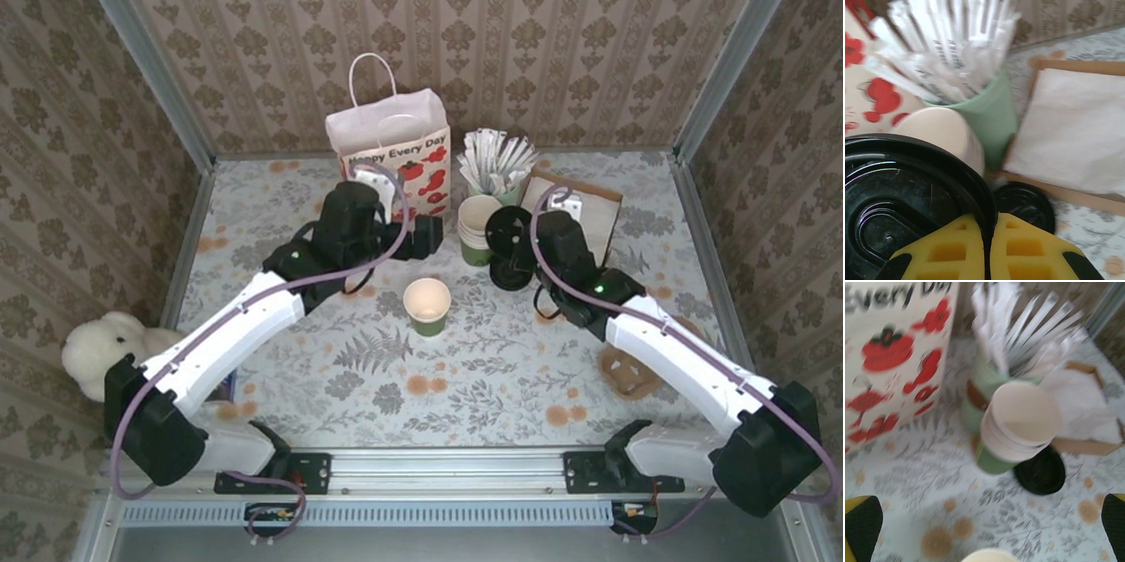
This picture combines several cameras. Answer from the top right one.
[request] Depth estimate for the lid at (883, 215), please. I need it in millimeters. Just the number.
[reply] 96
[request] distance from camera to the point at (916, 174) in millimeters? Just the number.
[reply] 93
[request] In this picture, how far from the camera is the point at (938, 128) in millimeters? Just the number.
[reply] 227
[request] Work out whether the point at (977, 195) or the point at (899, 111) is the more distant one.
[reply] point at (899, 111)
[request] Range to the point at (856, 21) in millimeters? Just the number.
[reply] 232
